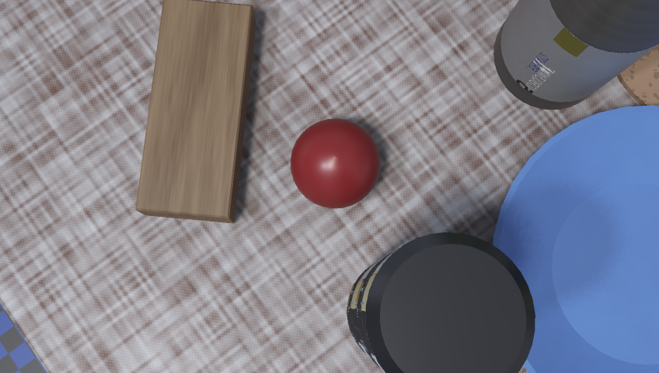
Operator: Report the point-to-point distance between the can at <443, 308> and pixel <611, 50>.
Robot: 5.3 inches
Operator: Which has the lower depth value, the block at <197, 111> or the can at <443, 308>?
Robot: the can
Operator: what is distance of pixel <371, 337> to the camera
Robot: 8.6 inches
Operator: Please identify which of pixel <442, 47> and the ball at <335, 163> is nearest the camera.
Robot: the ball at <335, 163>
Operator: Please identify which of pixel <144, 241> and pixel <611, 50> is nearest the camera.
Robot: pixel <611, 50>
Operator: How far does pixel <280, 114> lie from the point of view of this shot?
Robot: 14.4 inches
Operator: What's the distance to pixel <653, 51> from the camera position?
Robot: 14.6 inches
